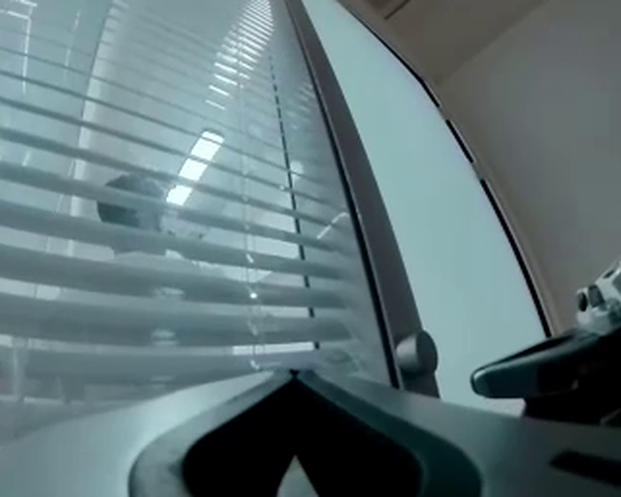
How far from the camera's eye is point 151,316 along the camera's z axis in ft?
0.51

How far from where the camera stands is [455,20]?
151.5 centimetres

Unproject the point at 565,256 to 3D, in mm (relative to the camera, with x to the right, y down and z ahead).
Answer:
(1006, 46, 951)

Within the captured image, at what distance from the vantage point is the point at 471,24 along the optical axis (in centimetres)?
142.9

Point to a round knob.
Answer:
[414, 358]

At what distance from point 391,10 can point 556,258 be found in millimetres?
2235

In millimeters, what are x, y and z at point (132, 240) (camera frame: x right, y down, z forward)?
(-107, -3, 158)

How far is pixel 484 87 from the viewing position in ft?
4.18

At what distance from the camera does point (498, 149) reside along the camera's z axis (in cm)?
120.1

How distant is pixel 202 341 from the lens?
170mm

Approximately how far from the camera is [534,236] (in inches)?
41.34

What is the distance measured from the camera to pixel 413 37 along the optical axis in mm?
1760
